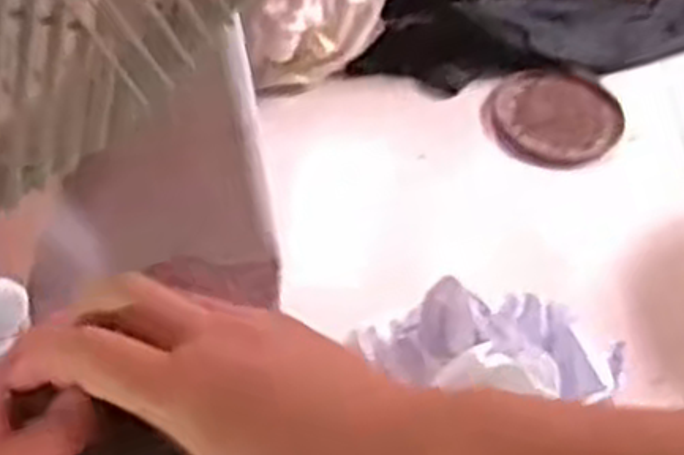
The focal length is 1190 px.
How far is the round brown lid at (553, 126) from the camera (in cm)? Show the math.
Edges: (481, 118), (625, 118)
True size ≈ 15.8 cm
Size in pixels = 625 − 481 = 144 px
Distance = focal length × true size ÷ size in pixels = 1190 × 15.8 ÷ 144 = 130.6 cm
